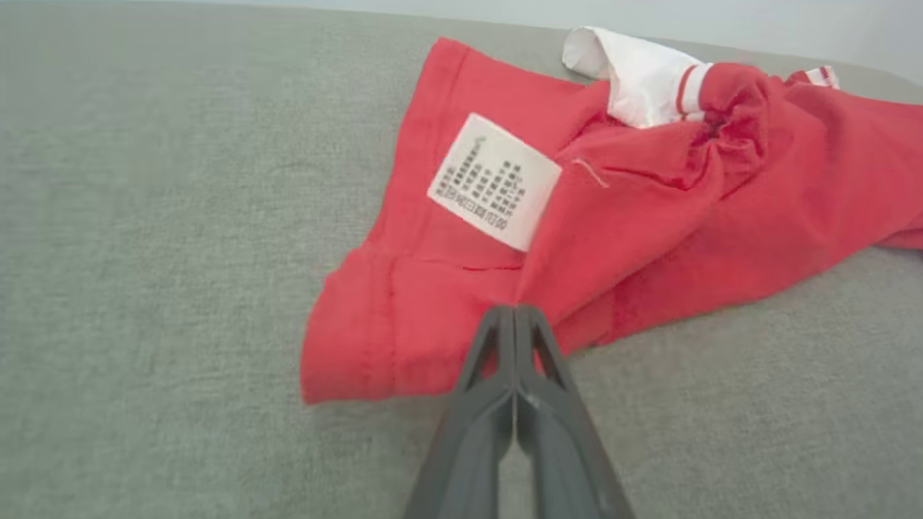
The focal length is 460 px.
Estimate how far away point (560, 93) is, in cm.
26.5
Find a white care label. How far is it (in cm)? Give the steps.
Position in the image: (493, 180)
Edges: (472, 225), (521, 142)
Size in the image = sqrt((521 - 472)**2 + (225 - 142)**2) = 96 px
Real size ~ 2.8 cm
Depth = focal length * real size / size in the image = 460 * 2.8 / 96 = 13.4 cm
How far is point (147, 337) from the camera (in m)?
0.143
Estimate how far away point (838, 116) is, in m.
0.223
